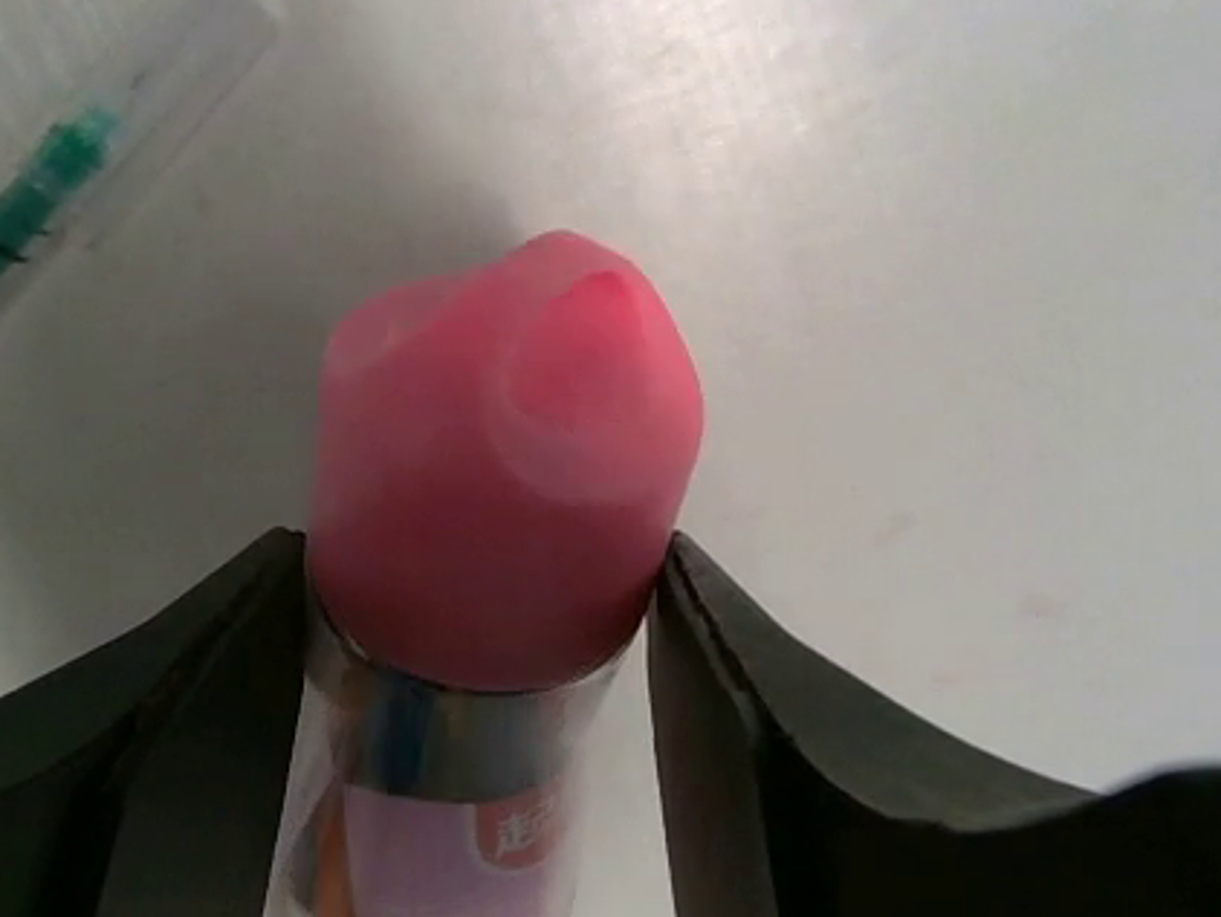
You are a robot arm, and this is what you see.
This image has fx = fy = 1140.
closest to lens, the green pen or the pink cap	the pink cap
required jaw opening for the pink cap	0.041 meters
